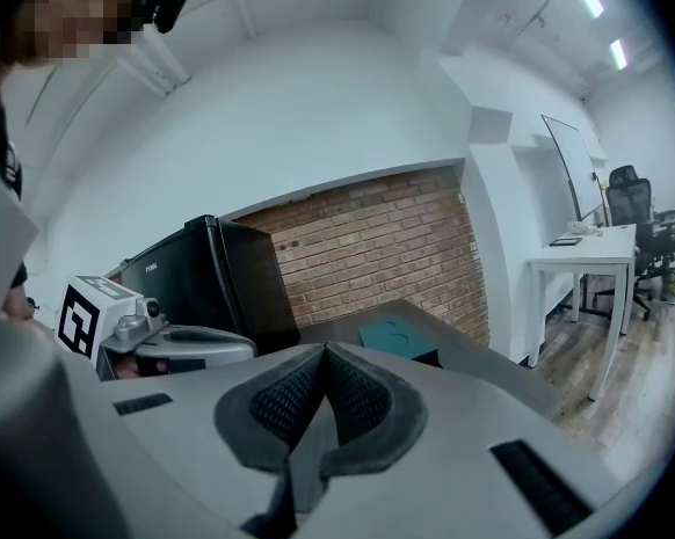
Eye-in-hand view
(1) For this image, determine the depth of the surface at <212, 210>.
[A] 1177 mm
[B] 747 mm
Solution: [B]
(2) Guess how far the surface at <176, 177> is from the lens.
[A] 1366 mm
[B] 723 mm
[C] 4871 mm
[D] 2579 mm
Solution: [B]
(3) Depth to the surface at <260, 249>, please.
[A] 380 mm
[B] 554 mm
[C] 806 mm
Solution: [B]
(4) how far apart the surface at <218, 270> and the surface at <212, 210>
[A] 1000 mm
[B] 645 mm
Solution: [B]
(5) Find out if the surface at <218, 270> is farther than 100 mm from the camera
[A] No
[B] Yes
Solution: [B]
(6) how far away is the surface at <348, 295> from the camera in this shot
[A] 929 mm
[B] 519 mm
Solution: [A]
